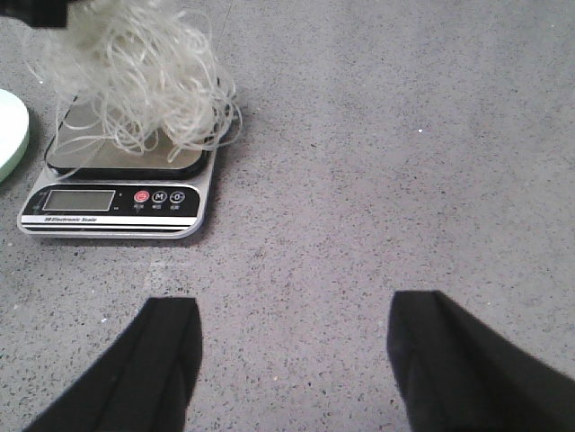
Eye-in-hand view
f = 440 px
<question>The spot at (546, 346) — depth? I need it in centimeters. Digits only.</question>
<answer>29.7</answer>
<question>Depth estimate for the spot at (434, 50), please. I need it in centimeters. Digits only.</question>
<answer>53.3</answer>
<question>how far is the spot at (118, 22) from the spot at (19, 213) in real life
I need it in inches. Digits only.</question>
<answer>6.7</answer>
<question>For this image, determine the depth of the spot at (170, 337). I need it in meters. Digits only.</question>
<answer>0.090</answer>
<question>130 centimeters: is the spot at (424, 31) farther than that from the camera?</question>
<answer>nope</answer>
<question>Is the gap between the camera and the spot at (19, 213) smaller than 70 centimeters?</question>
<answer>yep</answer>
